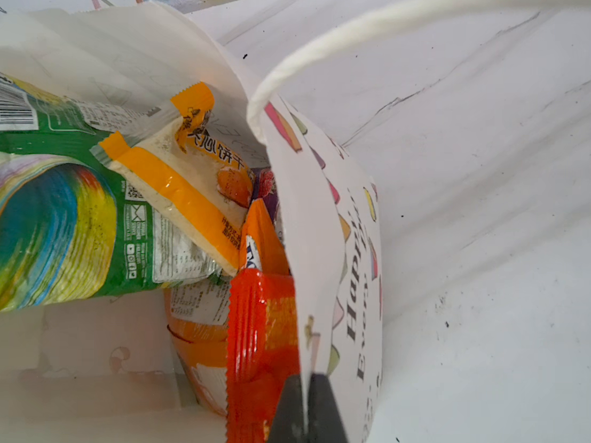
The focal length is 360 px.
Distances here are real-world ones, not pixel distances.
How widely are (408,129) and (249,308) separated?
29.7 cm

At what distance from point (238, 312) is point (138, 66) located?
133 millimetres

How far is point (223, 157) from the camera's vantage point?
22.1cm

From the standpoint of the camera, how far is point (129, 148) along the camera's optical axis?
16.9cm

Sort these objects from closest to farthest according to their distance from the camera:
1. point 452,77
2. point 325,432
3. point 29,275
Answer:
point 325,432, point 29,275, point 452,77

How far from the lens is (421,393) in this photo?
31.1 centimetres

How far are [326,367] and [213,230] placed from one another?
0.346ft

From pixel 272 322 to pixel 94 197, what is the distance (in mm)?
105

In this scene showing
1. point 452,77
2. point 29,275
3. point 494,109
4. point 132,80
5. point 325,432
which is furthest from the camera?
point 452,77

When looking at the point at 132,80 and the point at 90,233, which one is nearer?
the point at 90,233

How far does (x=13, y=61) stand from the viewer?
0.609ft

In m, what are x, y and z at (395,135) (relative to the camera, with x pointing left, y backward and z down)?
(-0.110, -0.385, -0.090)

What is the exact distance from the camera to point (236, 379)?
0.153 metres

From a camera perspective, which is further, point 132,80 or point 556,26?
point 556,26

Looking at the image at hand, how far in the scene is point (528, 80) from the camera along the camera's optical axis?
14.11 inches

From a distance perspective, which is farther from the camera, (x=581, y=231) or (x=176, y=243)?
(x=581, y=231)

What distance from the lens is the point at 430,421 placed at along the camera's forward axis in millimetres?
304

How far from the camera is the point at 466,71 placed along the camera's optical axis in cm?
38.2

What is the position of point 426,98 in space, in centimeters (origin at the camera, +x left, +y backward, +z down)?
(-14.6, -38.7, -13.0)

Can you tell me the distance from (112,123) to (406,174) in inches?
10.86

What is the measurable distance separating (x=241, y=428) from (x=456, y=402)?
8.79 inches

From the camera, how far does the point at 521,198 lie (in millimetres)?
329

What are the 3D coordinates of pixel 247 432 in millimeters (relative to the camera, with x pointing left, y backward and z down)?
(19, -149, 77)
